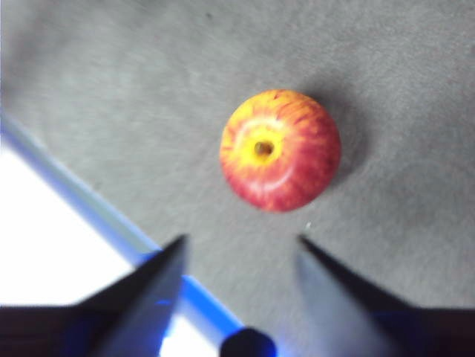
Edge to edge, the apple at (x=280, y=148) spans 7.1 cm.
